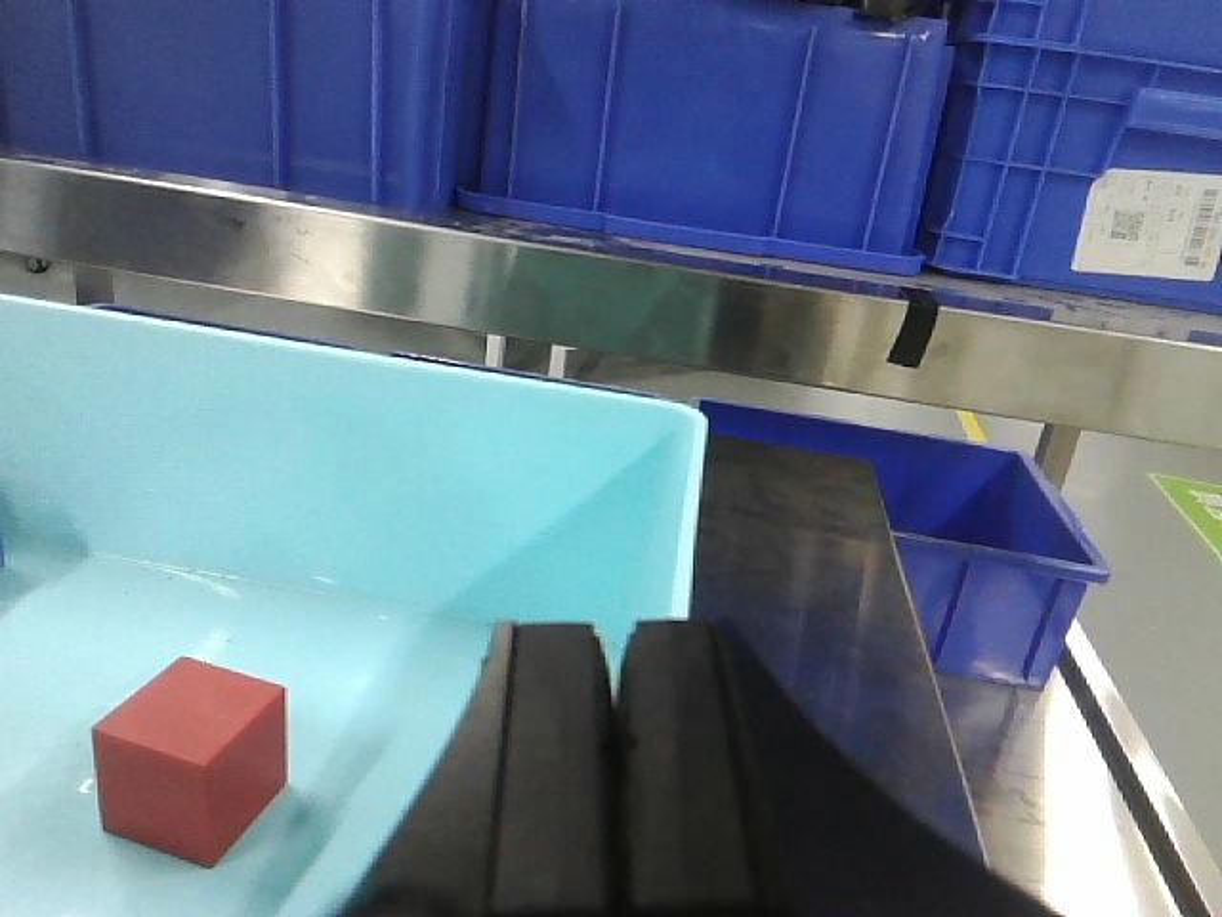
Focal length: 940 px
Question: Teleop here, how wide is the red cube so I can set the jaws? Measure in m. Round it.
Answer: 0.06 m.

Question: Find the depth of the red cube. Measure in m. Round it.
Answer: 0.23 m.

